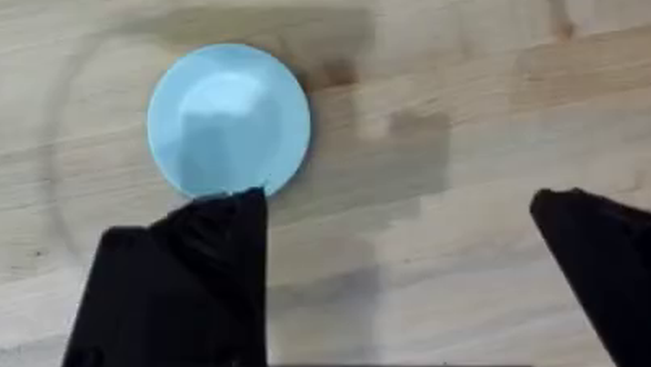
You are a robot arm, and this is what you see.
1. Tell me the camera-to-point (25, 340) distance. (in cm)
42.3 cm.
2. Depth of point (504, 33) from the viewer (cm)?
43.9 cm.
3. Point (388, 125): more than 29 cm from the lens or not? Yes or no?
Yes.
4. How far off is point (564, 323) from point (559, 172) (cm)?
11.9 cm.
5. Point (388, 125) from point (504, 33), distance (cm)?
10.6 cm.
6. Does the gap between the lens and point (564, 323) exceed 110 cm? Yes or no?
No.
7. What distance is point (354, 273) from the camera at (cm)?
45.3 cm.
